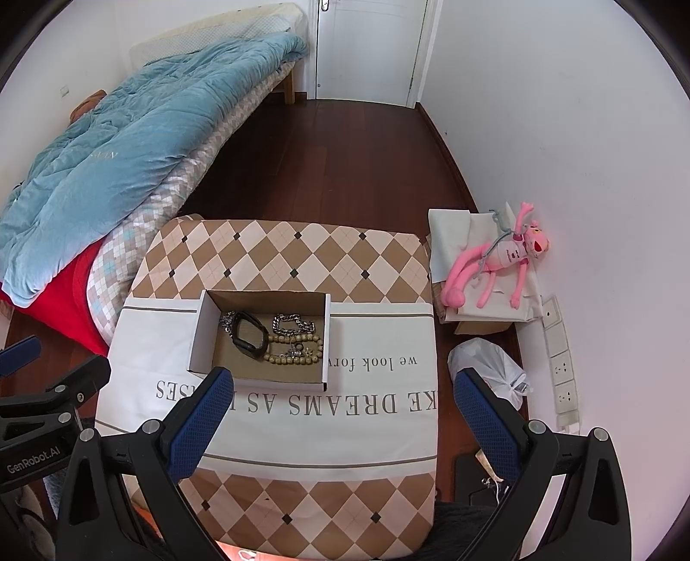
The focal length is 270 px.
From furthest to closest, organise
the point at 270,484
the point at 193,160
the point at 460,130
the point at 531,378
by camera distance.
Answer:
the point at 460,130, the point at 531,378, the point at 193,160, the point at 270,484

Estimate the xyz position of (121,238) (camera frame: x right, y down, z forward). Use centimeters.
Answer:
(-48.9, -12.2, 43.1)

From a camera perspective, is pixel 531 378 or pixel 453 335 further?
pixel 453 335

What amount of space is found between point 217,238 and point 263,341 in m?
0.246

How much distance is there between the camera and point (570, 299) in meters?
0.547

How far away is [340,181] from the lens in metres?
1.254

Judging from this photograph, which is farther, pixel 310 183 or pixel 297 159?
pixel 297 159

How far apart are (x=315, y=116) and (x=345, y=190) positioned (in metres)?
0.917

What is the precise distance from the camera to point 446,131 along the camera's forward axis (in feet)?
4.559

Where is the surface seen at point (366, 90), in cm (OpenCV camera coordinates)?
(20.6, -170.6, 176.2)

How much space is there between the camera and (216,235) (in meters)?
0.476

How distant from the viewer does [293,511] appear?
0.265 metres

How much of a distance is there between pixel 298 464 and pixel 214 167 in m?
1.519

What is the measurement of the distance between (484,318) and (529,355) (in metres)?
0.249

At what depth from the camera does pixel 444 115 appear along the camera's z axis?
136.4 cm

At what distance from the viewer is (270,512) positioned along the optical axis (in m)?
0.261

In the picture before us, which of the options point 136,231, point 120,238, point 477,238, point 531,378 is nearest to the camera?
point 120,238

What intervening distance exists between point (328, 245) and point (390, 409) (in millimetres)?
296

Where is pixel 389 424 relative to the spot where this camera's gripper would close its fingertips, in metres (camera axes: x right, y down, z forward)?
(0.064, 0.146, 0.207)

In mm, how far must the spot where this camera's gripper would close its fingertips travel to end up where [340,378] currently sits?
251

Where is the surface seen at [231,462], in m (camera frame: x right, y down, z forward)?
(-0.154, 0.235, 0.292)

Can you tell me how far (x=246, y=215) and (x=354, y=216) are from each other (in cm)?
48.8

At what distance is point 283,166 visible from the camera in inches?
50.83

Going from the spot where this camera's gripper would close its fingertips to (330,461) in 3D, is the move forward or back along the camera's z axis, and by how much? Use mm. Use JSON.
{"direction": "forward", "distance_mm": 177}

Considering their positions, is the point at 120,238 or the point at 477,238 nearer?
the point at 120,238

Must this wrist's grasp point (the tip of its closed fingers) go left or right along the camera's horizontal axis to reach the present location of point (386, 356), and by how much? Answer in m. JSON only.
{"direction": "right", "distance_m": 0.065}

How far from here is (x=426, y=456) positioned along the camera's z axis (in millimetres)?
314
